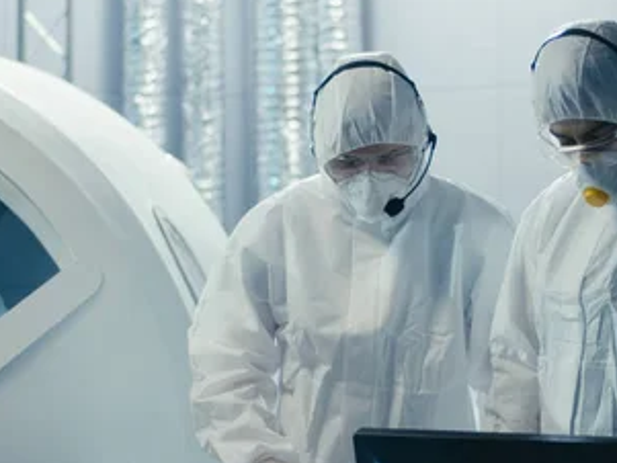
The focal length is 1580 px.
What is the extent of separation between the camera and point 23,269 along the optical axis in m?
3.18

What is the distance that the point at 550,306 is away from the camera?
8.67 ft

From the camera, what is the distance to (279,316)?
3.00 metres

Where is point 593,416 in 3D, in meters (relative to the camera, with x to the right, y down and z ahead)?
(0.46, 0.30, 2.54)

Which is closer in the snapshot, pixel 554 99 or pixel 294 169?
pixel 554 99

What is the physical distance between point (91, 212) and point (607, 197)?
118 cm

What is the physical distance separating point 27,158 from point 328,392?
0.82 metres

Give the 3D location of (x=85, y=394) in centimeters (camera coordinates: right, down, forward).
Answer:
(-43, 32, 310)

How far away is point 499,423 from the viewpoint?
277 cm

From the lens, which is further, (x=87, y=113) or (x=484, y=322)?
(x=87, y=113)

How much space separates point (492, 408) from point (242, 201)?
161 inches

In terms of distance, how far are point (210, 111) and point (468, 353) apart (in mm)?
3568

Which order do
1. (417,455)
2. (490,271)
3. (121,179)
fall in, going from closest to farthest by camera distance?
(417,455) < (490,271) < (121,179)

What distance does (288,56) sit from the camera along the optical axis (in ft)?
19.8

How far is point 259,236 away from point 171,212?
847mm

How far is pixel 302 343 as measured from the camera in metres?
2.93

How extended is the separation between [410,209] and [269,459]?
1.78ft

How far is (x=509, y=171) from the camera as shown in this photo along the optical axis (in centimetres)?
585

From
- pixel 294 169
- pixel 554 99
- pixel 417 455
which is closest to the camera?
pixel 417 455

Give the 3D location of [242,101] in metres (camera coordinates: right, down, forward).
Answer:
(-0.28, -0.56, 6.82)

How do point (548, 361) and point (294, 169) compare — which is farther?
point (294, 169)

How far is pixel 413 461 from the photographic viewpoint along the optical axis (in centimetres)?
200

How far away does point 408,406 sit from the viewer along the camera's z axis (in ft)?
9.40
